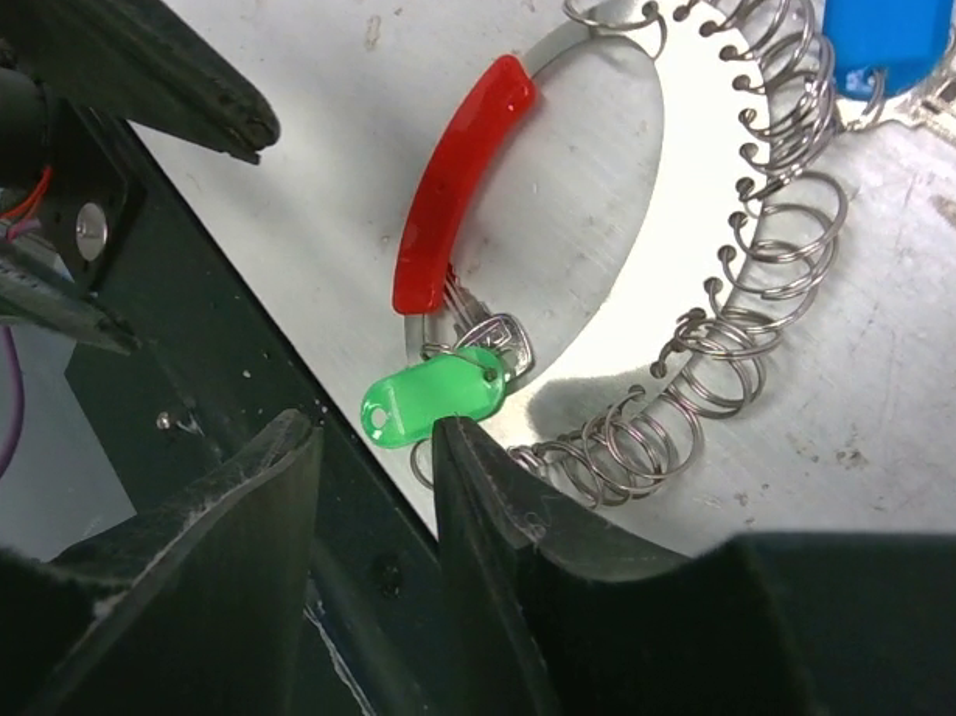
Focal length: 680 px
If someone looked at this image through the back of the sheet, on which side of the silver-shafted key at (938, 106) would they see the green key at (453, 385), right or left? right
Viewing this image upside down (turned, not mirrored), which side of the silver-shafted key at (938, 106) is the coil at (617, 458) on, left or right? right
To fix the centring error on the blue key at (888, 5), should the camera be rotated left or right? right
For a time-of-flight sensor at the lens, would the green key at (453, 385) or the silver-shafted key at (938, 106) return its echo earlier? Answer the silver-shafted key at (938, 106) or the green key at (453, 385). the silver-shafted key
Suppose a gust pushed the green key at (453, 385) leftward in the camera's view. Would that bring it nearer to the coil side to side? no
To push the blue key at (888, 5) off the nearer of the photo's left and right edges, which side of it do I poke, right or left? left
